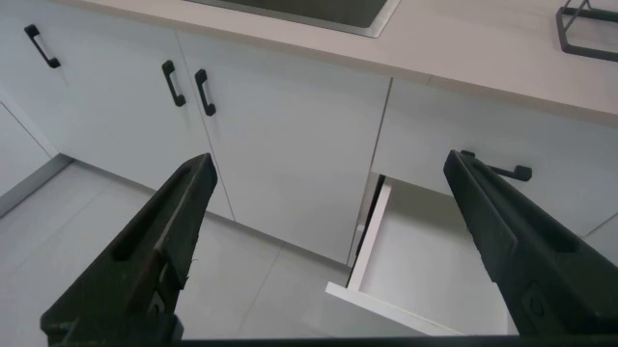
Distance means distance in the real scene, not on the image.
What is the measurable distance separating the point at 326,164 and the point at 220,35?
0.30 m

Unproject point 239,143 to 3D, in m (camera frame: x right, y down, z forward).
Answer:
(-0.134, -0.071, 0.686)

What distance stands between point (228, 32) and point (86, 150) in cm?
82.1

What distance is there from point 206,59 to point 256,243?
2.123 feet

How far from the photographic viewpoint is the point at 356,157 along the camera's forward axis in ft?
1.92

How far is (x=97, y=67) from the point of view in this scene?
2.280 ft

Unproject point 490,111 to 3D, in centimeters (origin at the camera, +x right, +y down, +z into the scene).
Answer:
(25.4, -8.7, 41.9)

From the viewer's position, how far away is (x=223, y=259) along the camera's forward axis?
1006 millimetres

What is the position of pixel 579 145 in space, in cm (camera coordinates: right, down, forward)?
(36.7, -4.1, 40.5)

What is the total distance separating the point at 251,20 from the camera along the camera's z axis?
1.635 feet

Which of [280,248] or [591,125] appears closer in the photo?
[591,125]

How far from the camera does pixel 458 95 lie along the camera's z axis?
16.52 inches

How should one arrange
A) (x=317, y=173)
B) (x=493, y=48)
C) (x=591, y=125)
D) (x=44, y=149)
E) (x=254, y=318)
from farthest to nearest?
1. (x=44, y=149)
2. (x=254, y=318)
3. (x=317, y=173)
4. (x=493, y=48)
5. (x=591, y=125)

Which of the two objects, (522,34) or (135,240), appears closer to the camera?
(135,240)

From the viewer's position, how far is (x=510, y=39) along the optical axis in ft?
1.58

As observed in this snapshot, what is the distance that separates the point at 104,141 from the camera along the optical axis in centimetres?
93.0

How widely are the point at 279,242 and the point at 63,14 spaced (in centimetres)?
78.5

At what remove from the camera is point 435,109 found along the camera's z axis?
0.45 metres

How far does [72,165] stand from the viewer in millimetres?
1223

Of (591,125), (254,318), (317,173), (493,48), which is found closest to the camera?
(591,125)

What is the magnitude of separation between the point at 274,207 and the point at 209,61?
1.334 feet

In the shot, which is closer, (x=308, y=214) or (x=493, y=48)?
(x=493, y=48)

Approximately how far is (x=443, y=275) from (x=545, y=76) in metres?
0.41
